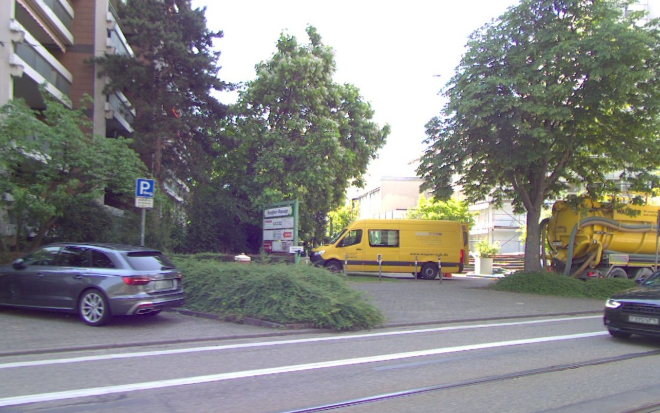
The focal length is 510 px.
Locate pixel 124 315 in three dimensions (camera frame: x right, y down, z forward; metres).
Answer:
(-4.01, 2.03, 9.42)

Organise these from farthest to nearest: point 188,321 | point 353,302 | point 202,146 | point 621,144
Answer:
point 202,146, point 621,144, point 353,302, point 188,321

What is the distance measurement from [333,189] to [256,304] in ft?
59.9

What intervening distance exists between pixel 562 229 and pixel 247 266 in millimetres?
14388

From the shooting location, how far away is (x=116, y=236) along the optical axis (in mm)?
19241

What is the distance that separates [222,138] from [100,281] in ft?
49.6

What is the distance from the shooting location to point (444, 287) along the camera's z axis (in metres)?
17.3

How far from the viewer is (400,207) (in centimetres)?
4536

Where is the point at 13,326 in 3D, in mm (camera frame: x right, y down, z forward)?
(-5229, 1886, 7785)

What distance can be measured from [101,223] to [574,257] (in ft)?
58.1

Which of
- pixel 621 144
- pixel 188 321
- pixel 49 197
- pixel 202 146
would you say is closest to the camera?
pixel 188 321

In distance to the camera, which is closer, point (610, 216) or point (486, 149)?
point (486, 149)

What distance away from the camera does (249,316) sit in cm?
963

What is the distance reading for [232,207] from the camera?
22.8m

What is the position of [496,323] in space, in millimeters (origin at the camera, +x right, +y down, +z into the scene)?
(3432, 2355, 10746)

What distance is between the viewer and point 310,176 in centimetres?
2366

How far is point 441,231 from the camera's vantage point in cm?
2325

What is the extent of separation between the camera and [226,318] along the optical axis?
9694mm

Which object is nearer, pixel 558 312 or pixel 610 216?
pixel 558 312

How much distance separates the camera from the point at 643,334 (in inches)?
391

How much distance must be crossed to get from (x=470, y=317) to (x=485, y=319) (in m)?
0.60

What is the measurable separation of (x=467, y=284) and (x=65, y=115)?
14133 millimetres

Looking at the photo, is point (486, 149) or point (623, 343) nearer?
point (623, 343)
